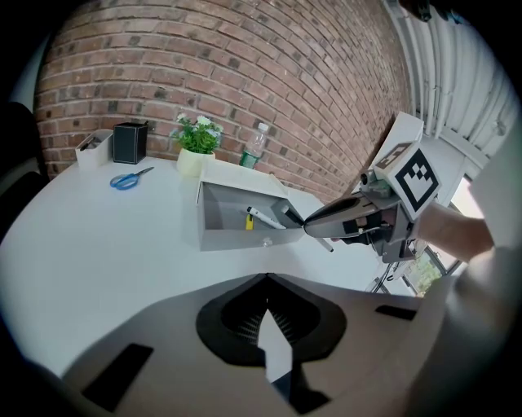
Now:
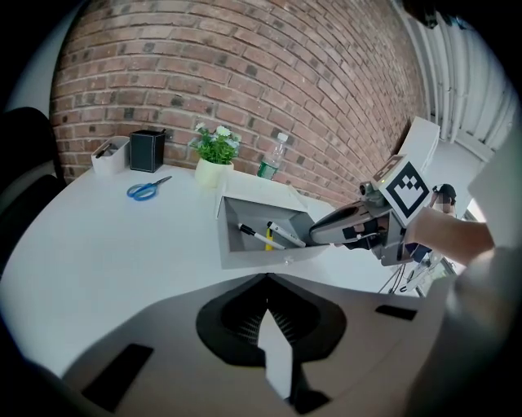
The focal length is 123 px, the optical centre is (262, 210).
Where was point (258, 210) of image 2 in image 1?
[239, 197]
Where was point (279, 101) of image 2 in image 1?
[261, 93]
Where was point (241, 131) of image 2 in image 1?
[223, 122]
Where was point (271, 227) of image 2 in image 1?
[251, 212]
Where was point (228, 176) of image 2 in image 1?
[208, 163]
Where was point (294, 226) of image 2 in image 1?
[274, 211]
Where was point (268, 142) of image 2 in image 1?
[250, 132]
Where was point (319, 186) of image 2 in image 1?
[302, 178]
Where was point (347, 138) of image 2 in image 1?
[330, 130]
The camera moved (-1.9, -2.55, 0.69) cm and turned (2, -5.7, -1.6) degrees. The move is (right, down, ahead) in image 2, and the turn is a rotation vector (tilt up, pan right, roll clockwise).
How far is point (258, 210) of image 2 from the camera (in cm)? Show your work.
Match in image 1: (239, 197)
Lens distortion: small
With the camera's turn undone = (239, 197) rotated by (-2, 5.7, 1.6) degrees = (252, 201)
Disparity in y = 201 - 210 = -9 px, too small to triangulate
Estimated depth ~ 31.1 cm
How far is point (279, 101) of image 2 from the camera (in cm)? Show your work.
Match in image 1: (261, 93)
Lens distortion: too large to triangulate
Estimated depth ~ 37.6 cm
